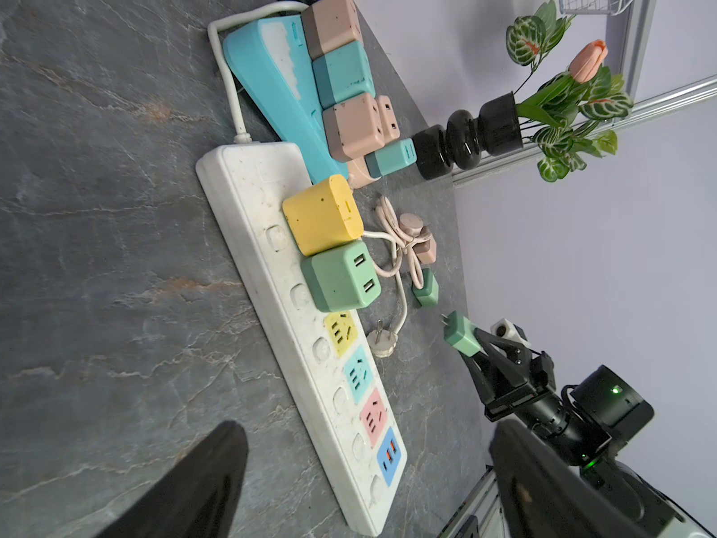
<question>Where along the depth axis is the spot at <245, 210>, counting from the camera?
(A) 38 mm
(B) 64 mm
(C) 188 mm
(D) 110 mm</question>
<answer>C</answer>
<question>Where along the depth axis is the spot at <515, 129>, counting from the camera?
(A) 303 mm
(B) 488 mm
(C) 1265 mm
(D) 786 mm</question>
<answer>B</answer>
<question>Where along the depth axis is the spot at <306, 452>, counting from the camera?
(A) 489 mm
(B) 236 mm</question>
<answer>B</answer>
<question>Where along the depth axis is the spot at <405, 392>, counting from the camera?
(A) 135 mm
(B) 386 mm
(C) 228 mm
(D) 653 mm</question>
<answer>B</answer>
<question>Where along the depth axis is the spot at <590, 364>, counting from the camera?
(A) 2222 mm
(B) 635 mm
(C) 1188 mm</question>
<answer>B</answer>
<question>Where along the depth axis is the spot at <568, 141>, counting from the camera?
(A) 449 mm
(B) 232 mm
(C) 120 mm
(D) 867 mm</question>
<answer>A</answer>
